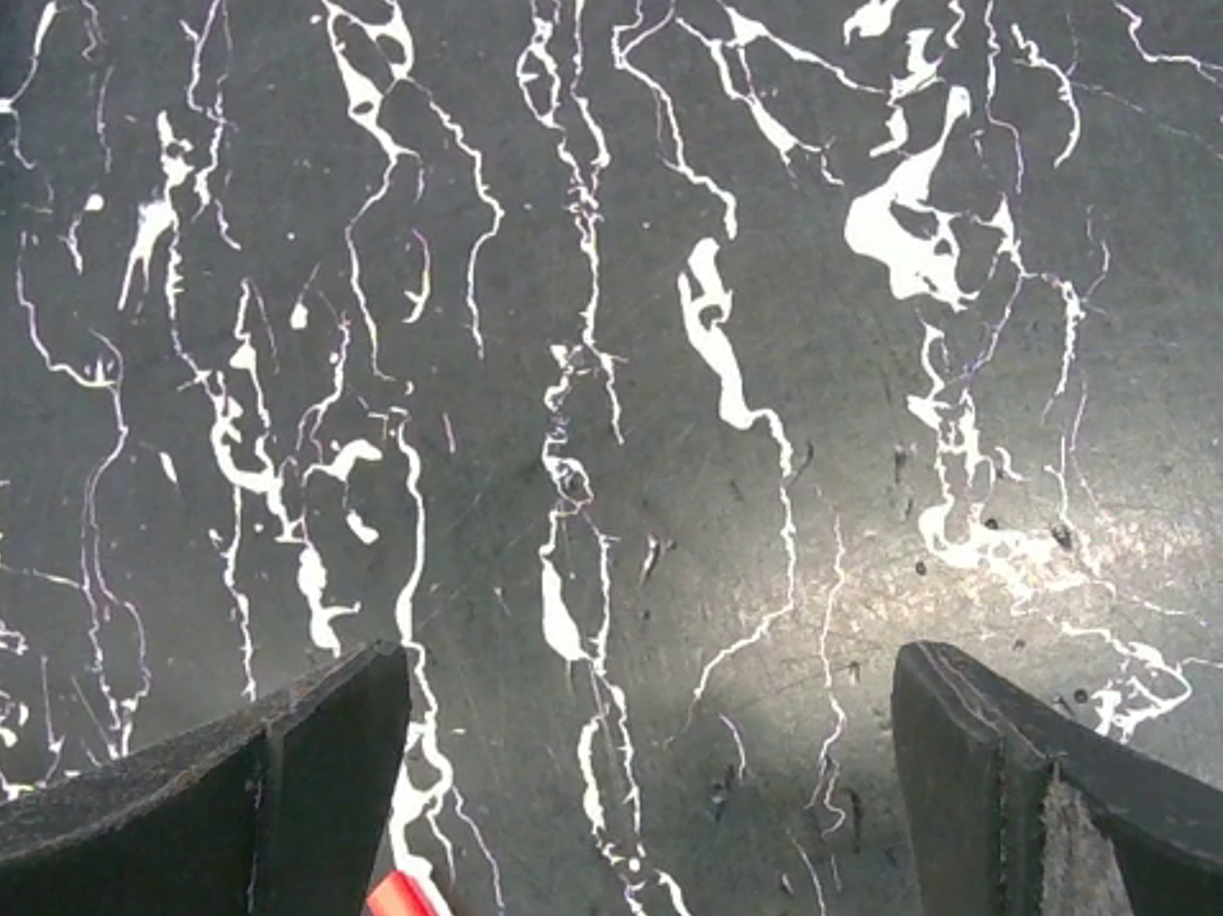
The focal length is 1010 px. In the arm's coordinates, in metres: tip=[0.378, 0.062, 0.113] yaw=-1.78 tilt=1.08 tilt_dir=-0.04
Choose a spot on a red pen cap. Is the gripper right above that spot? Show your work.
Red pen cap: pixel (402, 914)
Where the gripper would land: (775, 684)
Error right in the image ~ -0.092 m
Error up in the image ~ -0.056 m
Image right, in the arm's axes = (cos(yaw), sin(yaw)) = (cos(-1.78), sin(-1.78)) = (-0.208, -0.978)
Image up, in the arm's axes = (-sin(yaw), cos(yaw)) = (0.978, -0.208)
Move = error right * image right + error up * image up = -0.092 * (-0.208, -0.978) + (-0.056) * (0.978, -0.208) = (-0.036, 0.102) m
Goal = tip + move = (0.378, 0.062) + (-0.036, 0.102) = (0.342, 0.164) m
Length of the move = sqrt((-0.036)**2 + 0.102**2) = 0.108 m
Lined up (within 0.02 m)? 0.108 >= 0.02, so no
